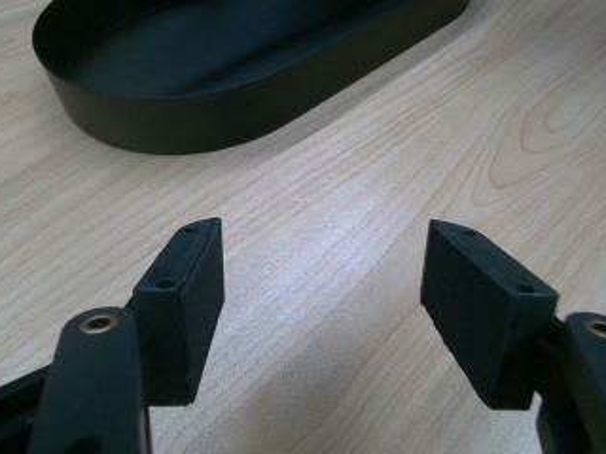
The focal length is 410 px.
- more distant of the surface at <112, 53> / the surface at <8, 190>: the surface at <112, 53>
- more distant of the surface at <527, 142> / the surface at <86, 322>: the surface at <527, 142>
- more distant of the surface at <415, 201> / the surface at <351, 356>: the surface at <415, 201>
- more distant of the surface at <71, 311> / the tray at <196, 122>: the tray at <196, 122>
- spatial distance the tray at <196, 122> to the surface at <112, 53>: 107 millimetres
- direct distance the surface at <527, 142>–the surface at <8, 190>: 237 millimetres
